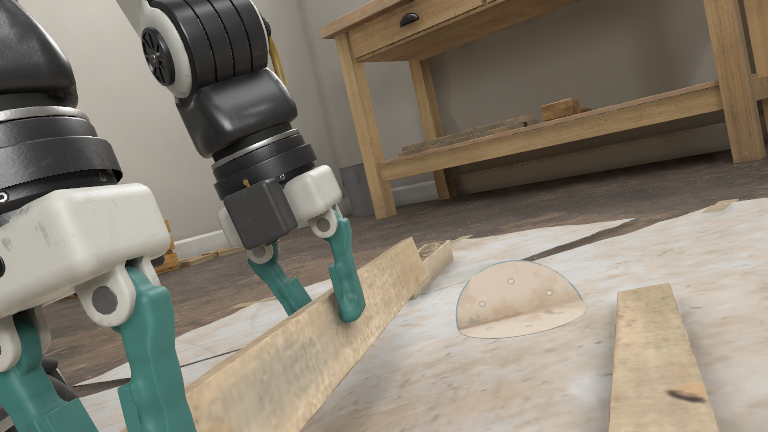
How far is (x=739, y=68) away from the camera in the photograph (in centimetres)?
172.5

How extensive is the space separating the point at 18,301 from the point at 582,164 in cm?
268.8

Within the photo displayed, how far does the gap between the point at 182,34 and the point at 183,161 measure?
2.782 meters

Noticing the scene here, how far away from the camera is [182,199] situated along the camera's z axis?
117.46 inches

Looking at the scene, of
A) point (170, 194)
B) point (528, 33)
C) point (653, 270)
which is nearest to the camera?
point (653, 270)

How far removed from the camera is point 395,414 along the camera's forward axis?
51.6 centimetres

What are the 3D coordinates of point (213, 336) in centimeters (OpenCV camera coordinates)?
(-27.7, 19.5, 100.6)

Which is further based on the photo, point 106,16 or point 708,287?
point 106,16

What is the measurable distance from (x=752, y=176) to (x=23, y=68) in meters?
1.590

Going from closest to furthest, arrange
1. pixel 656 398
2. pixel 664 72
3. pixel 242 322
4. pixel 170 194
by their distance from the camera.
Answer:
pixel 656 398 < pixel 242 322 < pixel 664 72 < pixel 170 194

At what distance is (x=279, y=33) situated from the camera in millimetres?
3526

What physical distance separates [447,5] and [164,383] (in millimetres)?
2308

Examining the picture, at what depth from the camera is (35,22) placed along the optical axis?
201 mm

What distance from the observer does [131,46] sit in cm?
288.7

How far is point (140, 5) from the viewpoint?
0.388 m

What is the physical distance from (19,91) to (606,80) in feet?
8.621

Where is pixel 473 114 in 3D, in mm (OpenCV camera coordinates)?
(435, -494, 3019)

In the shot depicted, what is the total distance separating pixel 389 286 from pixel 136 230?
1.199ft

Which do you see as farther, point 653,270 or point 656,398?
point 653,270

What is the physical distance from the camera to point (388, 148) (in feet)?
11.264

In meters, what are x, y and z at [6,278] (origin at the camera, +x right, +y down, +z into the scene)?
(-0.114, 0.019, 0.188)

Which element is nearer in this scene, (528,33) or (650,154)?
(650,154)

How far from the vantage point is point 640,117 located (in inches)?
76.89
